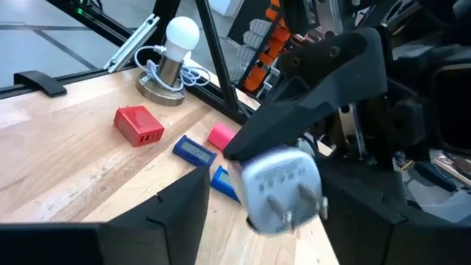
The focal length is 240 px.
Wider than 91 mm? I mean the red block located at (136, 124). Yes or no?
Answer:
No.
